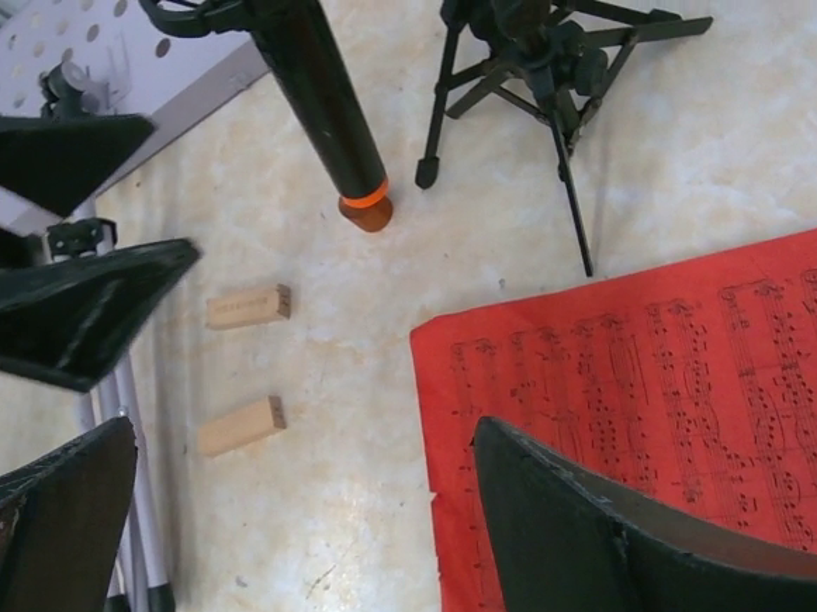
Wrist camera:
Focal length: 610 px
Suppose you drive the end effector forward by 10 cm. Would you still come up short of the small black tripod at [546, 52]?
yep
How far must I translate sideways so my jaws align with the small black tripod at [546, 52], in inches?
4.5 to the right
